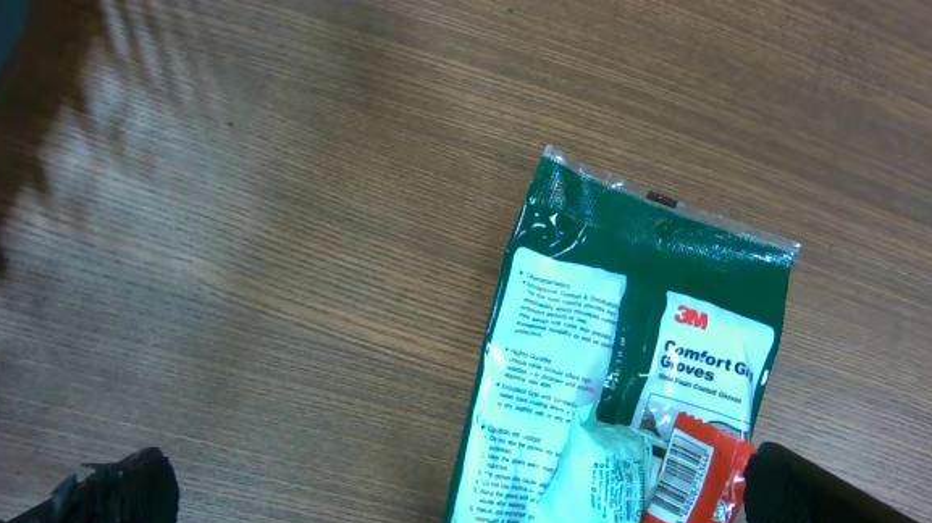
Question: From the camera's view, which side of the gripper, right or left, is opposite the side the green packet at pixel column 638, row 317 is on?
(A) right
(B) left
Answer: (B) left

Question: In top-left-origin pixel coordinates, is the y of the red tube-like pack at pixel column 695, row 506 minus the y of the green packet at pixel column 638, row 317 negative or positive?
(A) positive
(B) negative
Answer: (A) positive

Question: Which way should the camera pan to push the green packet at pixel column 638, row 317 out of the frame as quickly as possible: left or right?
(A) right
(B) left
Answer: (B) left

Question: If this photo were turned upside down, which would then appear lower in it: the red tube-like pack at pixel column 695, row 506 or the green packet at pixel column 638, row 317?
(A) the green packet
(B) the red tube-like pack
Answer: (A) the green packet

